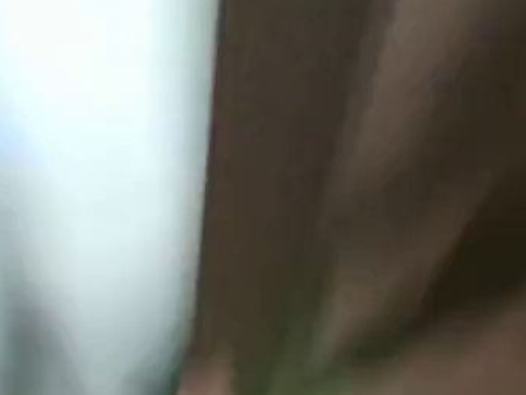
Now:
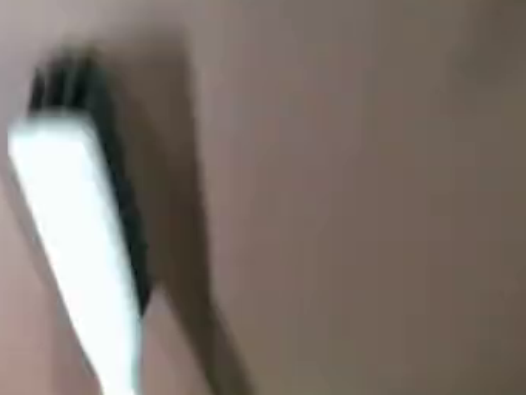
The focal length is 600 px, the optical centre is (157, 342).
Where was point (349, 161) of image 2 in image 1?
out of view
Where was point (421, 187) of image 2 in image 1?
out of view
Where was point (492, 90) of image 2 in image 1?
out of view
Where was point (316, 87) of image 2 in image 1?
out of view
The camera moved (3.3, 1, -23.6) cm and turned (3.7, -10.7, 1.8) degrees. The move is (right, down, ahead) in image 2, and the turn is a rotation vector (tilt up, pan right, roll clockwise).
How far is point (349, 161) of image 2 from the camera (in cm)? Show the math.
Same point in image 1: out of view, so can't triangulate
Depth ≈ 29.8 cm
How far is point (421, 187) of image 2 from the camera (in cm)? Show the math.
Same point in image 1: out of view, so can't triangulate
Depth ≈ 30.3 cm
